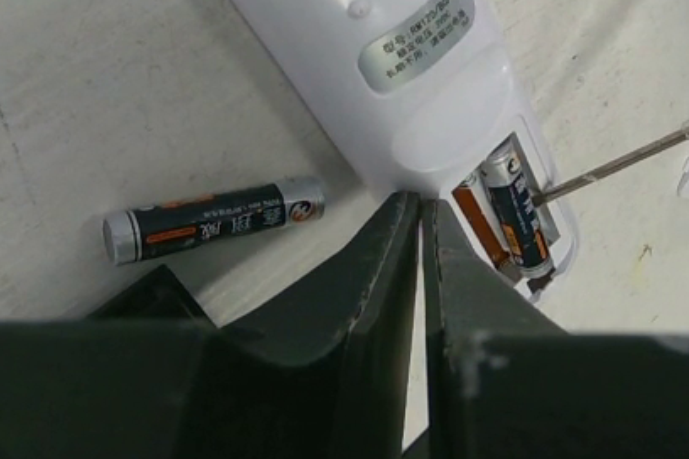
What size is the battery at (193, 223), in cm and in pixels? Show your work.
Physical span: about 4.3 cm
Opposite edges: (105, 241), (322, 199)
Apparent span = sqrt((322 - 105)^2 + (241 - 199)^2) = 221 px
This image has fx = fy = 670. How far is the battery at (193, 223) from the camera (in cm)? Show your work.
Depth = focal length * physical span / apparent span = 670 * 4.3 / 221 = 13.0 cm
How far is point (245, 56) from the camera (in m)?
0.128
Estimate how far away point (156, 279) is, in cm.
12.7
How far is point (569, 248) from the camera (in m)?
0.191
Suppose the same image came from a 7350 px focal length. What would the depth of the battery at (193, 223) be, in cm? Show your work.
Depth = focal length * physical span / apparent span = 7350 * 4.3 / 221 = 143.0 cm
